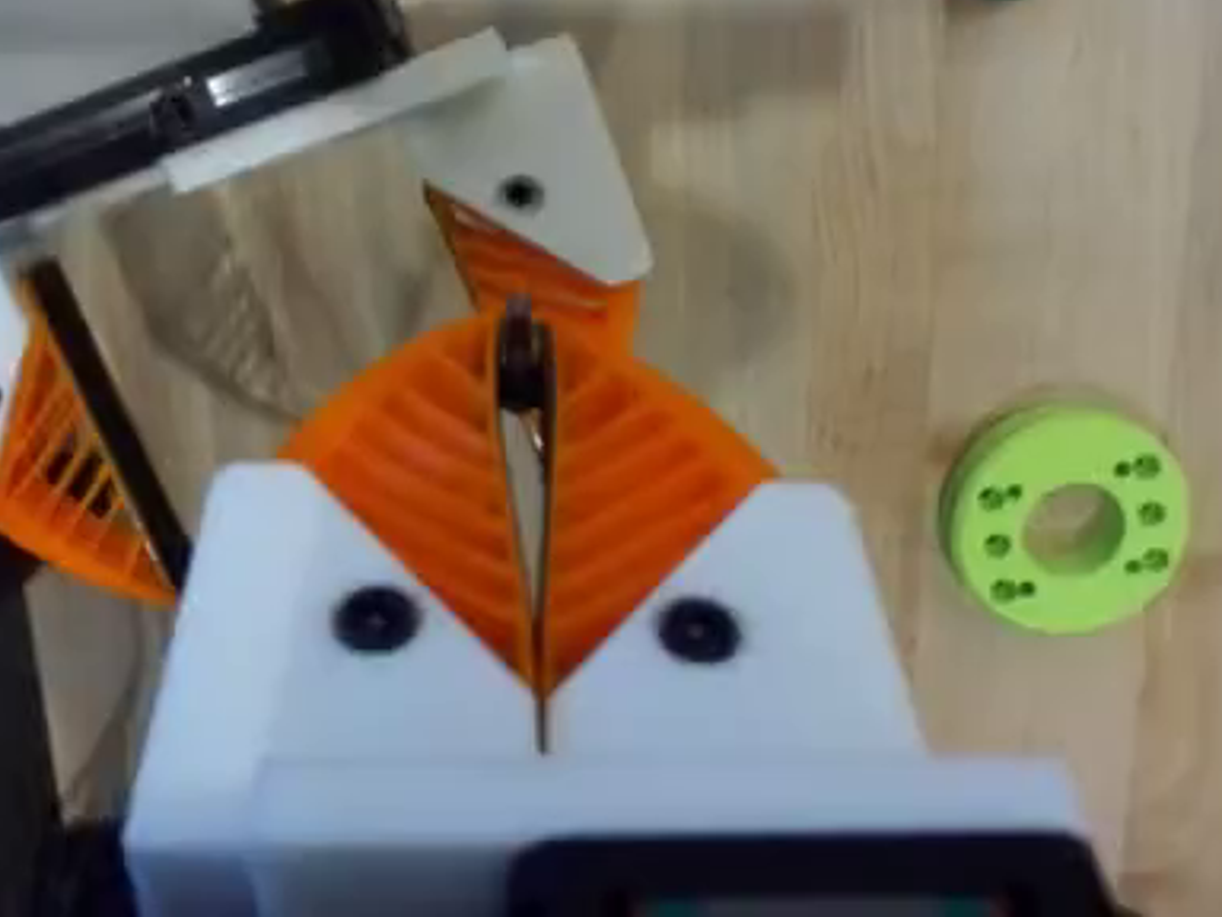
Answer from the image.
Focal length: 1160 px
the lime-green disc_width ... 9 centimetres
